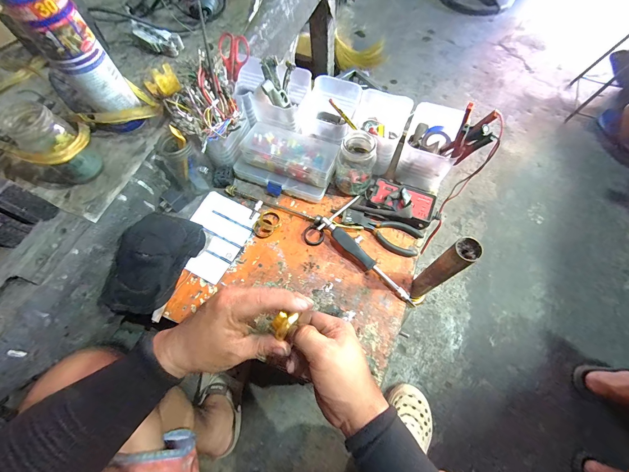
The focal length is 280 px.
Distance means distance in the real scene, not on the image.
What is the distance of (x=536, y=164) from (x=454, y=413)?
97.6 centimetres

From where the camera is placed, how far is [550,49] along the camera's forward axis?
1.402 m

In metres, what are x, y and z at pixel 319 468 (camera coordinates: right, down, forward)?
(0.014, 0.607, 0.729)

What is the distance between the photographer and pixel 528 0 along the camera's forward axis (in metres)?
1.534

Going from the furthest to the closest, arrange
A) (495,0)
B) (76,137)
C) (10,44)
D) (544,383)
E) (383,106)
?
(495,0)
(544,383)
(10,44)
(383,106)
(76,137)

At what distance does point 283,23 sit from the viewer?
670mm

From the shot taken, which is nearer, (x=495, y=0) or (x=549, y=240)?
(x=549, y=240)

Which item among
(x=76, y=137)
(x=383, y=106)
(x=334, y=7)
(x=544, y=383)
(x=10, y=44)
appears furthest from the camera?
(x=334, y=7)

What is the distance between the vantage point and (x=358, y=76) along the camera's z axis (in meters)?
1.037

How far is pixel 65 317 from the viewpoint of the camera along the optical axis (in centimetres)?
39.3

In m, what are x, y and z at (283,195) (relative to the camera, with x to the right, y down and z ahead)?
(-0.056, -0.073, 0.511)

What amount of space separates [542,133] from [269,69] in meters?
1.263

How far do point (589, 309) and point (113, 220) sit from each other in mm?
1310

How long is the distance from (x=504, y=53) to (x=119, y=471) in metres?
1.992

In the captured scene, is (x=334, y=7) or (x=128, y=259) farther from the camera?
(x=334, y=7)

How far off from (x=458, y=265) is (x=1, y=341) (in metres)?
0.554

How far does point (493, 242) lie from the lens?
967mm

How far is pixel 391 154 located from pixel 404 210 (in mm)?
100

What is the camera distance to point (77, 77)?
378mm

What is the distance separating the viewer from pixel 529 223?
1.010 m

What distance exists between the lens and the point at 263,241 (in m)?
0.469

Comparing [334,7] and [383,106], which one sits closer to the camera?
[383,106]

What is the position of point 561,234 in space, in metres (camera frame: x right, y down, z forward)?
(0.878, -0.006, 0.994)
